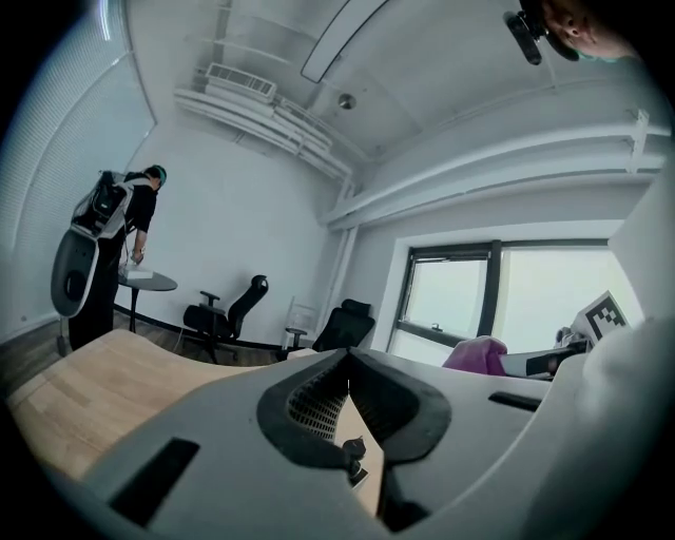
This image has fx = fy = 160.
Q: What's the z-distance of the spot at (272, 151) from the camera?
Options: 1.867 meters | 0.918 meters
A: 1.867 meters
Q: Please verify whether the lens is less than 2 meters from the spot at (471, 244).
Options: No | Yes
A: Yes
